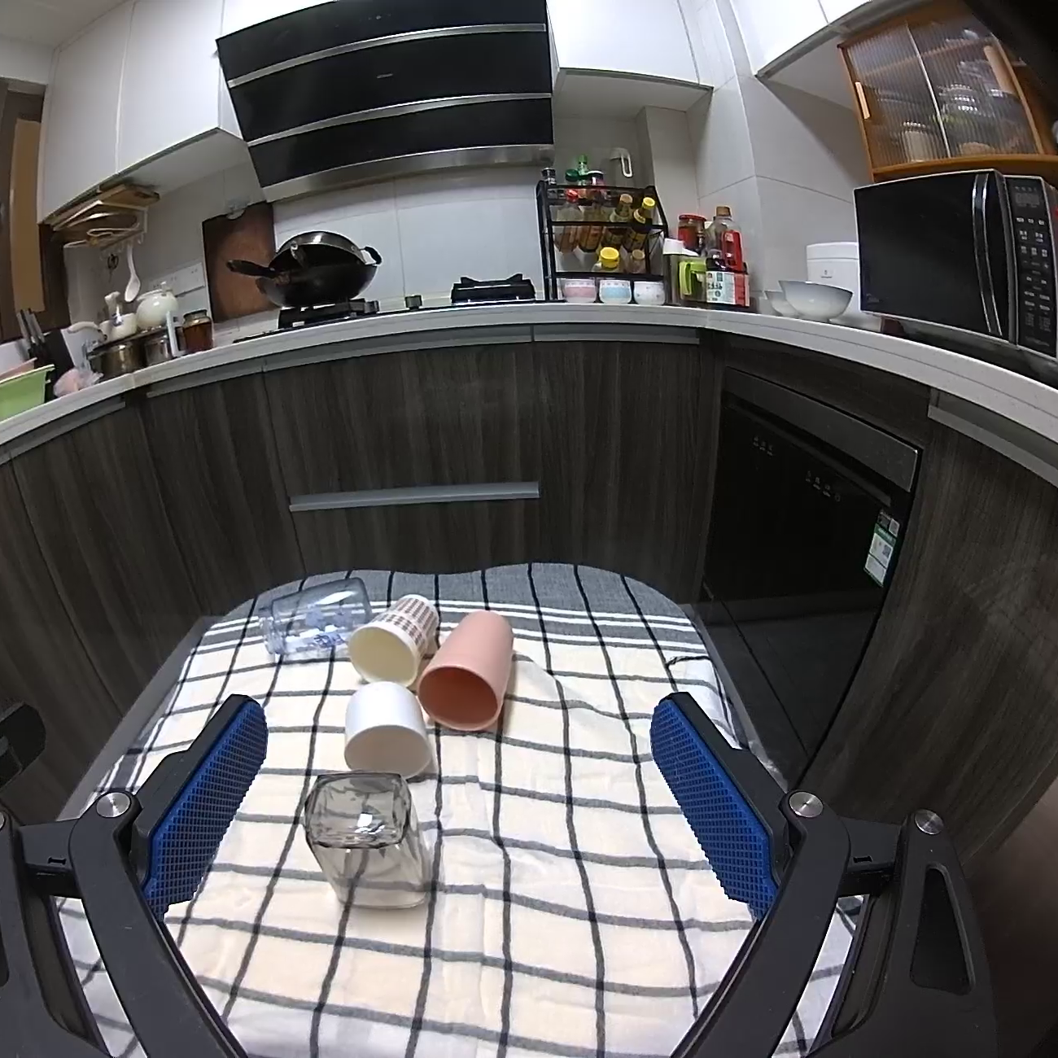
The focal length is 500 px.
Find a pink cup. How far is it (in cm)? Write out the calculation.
Pixel: (461, 688)
Edges: (452, 728), (481, 611)
Apparent span = sqrt((481 - 452)**2 + (728 - 611)**2) = 121 px
Physical span ~ 11.6 cm
Depth = focal length * physical span / apparent span = 500 * 11.6 / 121 = 47.9 cm
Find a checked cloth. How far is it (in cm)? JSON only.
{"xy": [574, 924], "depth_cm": 26.1}
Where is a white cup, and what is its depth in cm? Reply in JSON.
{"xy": [385, 718], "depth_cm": 36.9}
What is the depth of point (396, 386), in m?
1.023
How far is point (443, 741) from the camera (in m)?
0.429
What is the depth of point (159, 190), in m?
1.157
